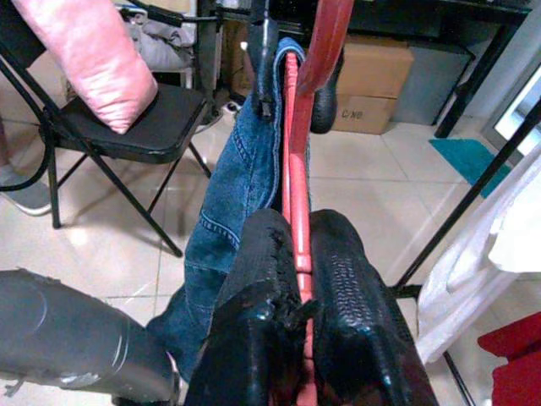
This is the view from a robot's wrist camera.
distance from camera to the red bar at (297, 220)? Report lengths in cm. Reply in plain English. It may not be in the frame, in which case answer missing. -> Its depth is about 8.3cm.
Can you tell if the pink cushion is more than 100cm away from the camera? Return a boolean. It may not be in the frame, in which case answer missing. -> false
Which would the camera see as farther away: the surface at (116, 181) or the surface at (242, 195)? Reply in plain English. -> Farther: the surface at (116, 181)
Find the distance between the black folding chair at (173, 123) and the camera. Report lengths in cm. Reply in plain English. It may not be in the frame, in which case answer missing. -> Roughly 92.4cm from the viewpoint.
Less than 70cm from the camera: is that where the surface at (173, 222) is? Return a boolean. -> false
